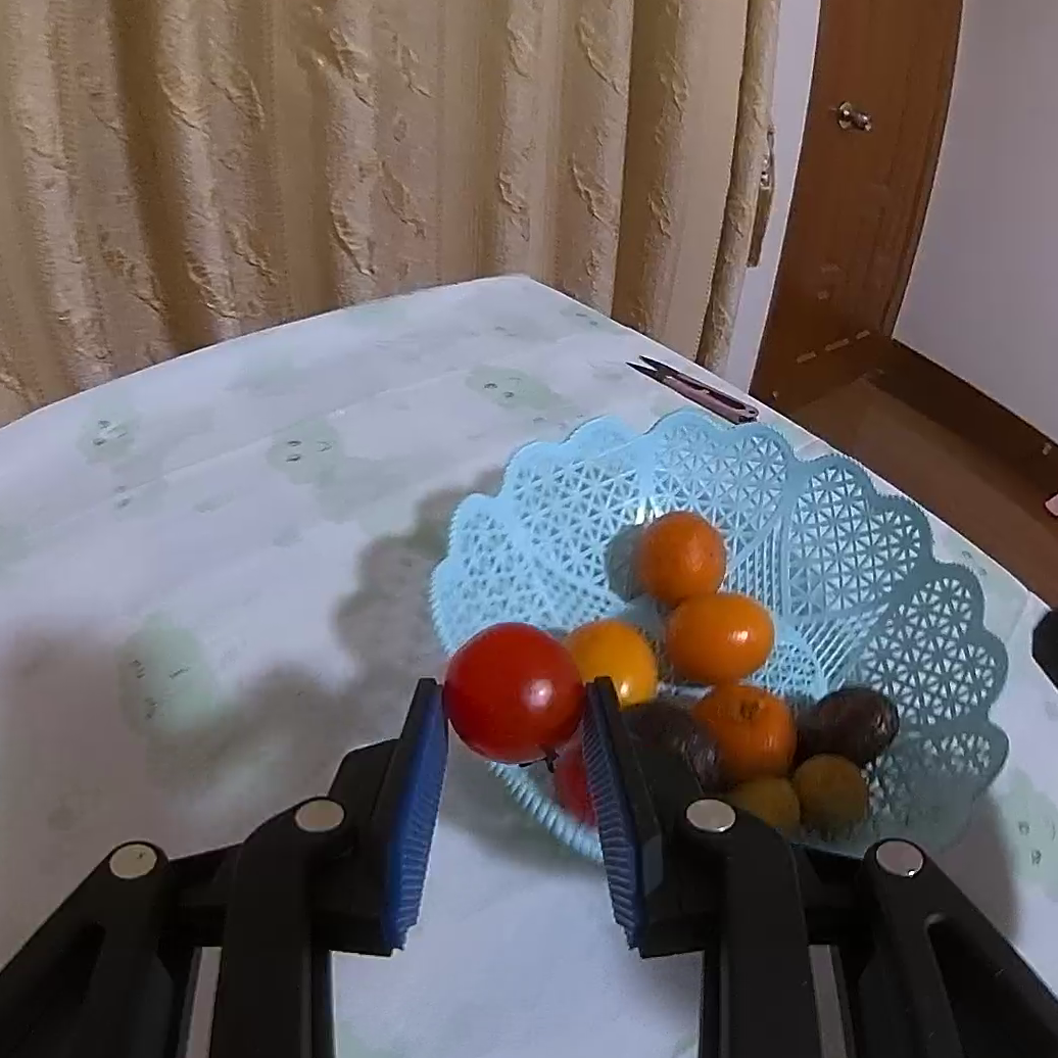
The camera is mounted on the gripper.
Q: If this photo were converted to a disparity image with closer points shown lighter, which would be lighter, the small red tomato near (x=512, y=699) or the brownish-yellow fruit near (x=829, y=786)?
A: the small red tomato
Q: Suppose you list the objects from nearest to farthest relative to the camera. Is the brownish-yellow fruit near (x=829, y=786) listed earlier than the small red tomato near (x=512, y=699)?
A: no
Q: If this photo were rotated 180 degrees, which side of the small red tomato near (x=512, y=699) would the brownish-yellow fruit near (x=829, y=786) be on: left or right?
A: left
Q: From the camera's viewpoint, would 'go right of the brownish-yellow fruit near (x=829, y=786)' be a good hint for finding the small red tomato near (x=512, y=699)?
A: no
